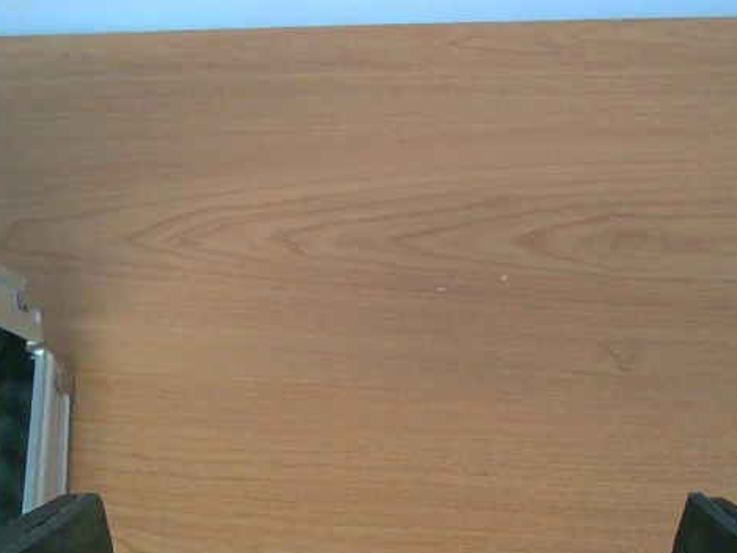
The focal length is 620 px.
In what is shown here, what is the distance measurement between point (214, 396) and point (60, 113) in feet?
0.888

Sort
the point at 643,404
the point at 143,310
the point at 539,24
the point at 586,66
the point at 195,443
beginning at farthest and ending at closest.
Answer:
the point at 539,24
the point at 586,66
the point at 143,310
the point at 195,443
the point at 643,404

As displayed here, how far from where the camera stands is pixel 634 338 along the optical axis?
1.039 feet

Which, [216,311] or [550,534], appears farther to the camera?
[216,311]

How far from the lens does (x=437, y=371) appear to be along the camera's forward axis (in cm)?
32.2

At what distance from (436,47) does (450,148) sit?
9.6 cm

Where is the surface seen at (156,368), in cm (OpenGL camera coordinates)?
(-11.9, -5.2, -34.4)

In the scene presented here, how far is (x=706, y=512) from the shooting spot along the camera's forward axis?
83mm

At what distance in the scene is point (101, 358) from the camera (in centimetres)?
35.2

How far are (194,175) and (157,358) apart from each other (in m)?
0.133

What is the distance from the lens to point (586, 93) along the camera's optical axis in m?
0.409

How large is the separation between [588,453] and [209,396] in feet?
0.648

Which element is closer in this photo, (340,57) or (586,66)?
(586,66)

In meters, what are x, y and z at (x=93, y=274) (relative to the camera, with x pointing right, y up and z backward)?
(-0.170, 0.001, -0.384)

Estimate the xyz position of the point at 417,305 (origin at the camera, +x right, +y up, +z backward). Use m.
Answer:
(0.027, -0.017, -0.344)

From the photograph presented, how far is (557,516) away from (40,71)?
1.608ft

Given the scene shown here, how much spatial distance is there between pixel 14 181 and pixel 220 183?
0.499ft

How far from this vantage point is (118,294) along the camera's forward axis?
14.73 inches

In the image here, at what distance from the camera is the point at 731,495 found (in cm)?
27.1

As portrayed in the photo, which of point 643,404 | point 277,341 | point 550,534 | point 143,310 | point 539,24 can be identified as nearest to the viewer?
point 550,534

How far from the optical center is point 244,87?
0.454 m

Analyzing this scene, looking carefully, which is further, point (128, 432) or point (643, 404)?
point (128, 432)

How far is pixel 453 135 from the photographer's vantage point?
0.405 metres
